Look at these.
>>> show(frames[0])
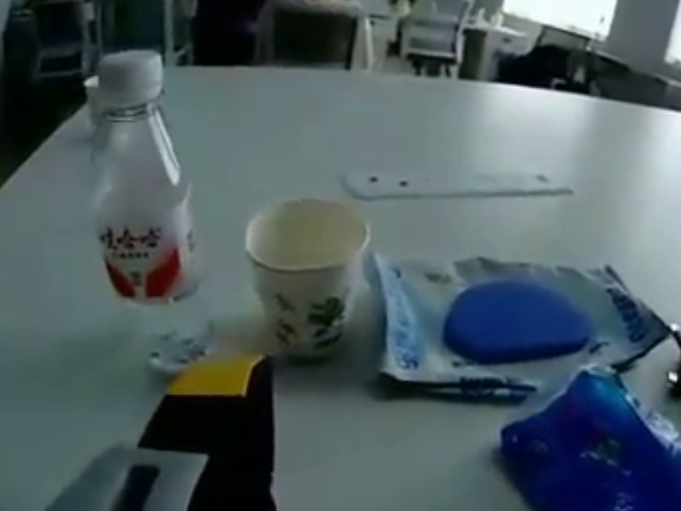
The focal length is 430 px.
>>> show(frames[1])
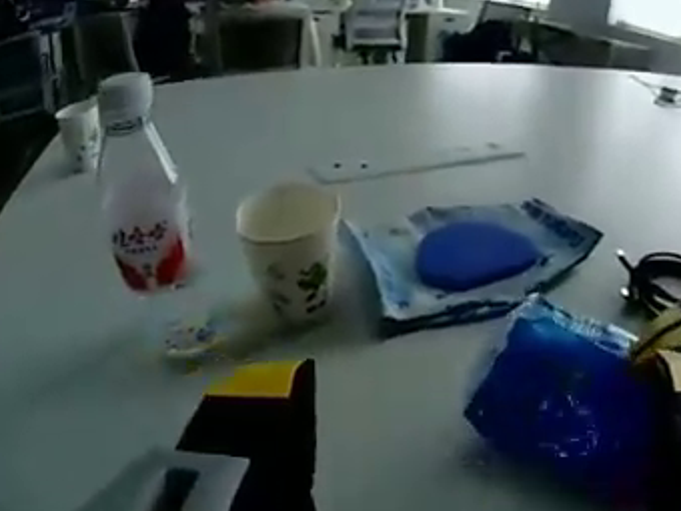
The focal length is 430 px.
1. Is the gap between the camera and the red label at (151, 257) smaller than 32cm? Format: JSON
{"value": true}
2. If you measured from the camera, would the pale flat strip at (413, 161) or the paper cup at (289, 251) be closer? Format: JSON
{"value": "paper cup"}
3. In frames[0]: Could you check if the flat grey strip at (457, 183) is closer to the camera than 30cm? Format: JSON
{"value": false}
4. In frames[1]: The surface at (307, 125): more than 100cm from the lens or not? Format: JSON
{"value": false}
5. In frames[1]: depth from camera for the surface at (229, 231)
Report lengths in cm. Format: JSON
{"value_cm": 39.8}
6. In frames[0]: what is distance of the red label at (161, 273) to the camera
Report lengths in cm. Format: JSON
{"value_cm": 19.8}
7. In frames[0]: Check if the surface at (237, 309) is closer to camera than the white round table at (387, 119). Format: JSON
{"value": true}
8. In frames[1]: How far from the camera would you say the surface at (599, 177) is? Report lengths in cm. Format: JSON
{"value_cm": 47.2}
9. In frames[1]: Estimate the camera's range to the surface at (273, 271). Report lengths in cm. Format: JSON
{"value_cm": 25.9}
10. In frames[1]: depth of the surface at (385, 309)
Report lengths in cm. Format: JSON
{"value_cm": 28.4}
